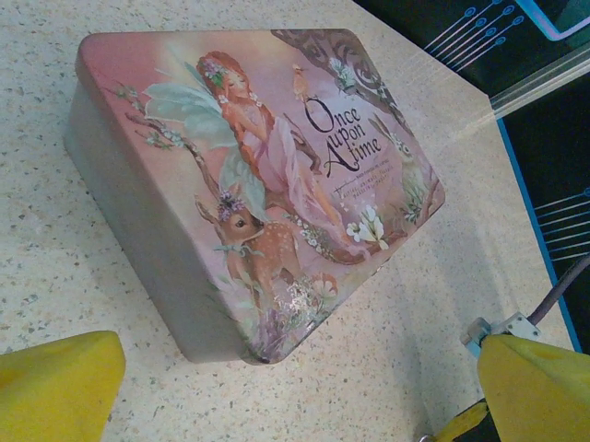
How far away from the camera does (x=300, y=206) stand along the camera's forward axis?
0.208 meters

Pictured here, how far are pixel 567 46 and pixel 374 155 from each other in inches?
27.16

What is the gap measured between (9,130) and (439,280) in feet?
1.387

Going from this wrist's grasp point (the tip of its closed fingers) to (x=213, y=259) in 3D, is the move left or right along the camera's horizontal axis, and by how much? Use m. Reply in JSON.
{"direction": "left", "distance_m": 0.038}

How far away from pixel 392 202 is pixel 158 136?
17.2 cm

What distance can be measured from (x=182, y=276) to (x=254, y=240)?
40 mm

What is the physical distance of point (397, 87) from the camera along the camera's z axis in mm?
534

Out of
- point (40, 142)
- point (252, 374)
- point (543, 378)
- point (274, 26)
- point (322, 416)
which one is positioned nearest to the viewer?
point (543, 378)

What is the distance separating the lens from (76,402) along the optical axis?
76 millimetres

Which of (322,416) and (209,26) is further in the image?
(209,26)

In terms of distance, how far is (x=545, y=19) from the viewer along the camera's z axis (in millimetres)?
628

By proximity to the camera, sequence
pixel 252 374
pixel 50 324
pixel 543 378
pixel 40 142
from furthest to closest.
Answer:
pixel 252 374
pixel 40 142
pixel 50 324
pixel 543 378

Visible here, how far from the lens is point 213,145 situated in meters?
0.185

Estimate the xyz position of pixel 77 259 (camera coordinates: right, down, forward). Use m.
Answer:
(-0.127, 0.023, 0.207)

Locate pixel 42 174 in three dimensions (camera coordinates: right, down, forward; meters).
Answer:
(-0.150, -0.027, 0.211)

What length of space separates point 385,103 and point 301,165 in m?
0.135

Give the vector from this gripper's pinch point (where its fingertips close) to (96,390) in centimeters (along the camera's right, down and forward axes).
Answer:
(-4.8, 0.6, -1.0)

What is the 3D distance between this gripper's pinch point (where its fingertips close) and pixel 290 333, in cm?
8.5

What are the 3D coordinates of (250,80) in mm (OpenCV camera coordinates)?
(-27, -85, 218)

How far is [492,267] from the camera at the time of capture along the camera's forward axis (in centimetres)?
52.4

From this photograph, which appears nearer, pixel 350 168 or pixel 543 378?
pixel 543 378

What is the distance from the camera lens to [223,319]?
0.165 m

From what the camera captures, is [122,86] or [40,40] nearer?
[122,86]

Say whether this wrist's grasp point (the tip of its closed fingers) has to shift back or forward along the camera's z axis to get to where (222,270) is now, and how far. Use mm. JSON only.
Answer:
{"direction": "forward", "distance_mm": 72}

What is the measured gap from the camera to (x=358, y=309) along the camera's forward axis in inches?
12.97

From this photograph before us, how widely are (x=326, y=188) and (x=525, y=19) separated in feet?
2.116

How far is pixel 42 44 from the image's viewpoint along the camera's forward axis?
236mm
